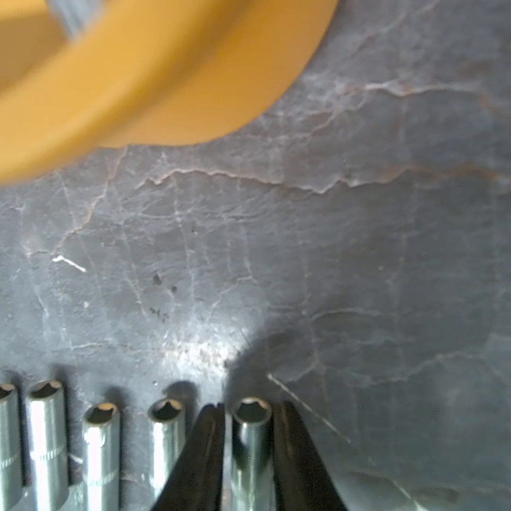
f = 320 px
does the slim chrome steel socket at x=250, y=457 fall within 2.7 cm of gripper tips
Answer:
yep
